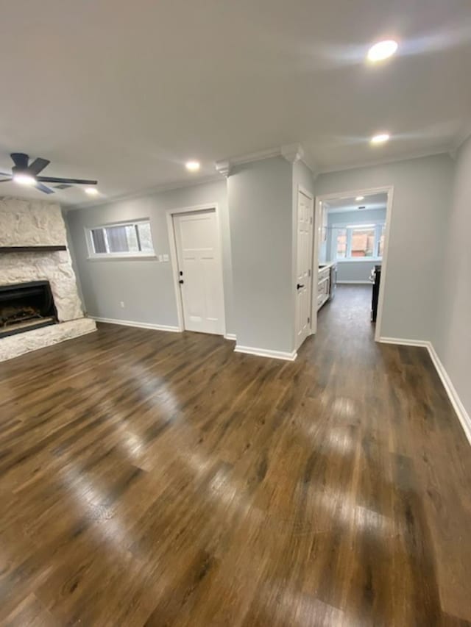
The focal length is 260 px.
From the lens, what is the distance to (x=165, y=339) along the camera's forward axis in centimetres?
448

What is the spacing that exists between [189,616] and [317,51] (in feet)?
9.34

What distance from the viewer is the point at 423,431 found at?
208 centimetres

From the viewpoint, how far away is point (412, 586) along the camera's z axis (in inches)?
45.1

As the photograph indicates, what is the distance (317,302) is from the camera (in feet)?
15.4

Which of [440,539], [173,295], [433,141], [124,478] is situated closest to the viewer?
[440,539]

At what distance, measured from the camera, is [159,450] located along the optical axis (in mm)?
2012

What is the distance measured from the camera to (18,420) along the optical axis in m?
2.49

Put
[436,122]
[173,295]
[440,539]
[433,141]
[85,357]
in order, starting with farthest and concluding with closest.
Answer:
[173,295] → [85,357] → [433,141] → [436,122] → [440,539]

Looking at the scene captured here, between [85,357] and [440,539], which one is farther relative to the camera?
[85,357]

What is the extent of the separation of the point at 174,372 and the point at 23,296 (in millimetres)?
3560

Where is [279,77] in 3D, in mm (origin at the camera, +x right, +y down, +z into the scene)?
(283, -1524, 1682)

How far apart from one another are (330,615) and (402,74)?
2.96m

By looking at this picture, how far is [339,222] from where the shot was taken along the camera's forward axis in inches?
344

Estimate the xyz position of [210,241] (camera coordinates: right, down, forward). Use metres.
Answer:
(-0.41, -1.16, 4.20)

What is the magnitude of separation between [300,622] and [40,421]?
8.31 ft

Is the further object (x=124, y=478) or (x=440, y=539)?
(x=124, y=478)

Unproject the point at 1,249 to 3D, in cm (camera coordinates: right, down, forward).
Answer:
(-373, -102, 416)

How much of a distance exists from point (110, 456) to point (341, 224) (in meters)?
9.08

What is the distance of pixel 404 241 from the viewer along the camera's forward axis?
3480 mm

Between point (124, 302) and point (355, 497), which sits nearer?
point (355, 497)

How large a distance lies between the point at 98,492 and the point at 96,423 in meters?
0.81

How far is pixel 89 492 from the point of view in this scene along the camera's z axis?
5.55ft
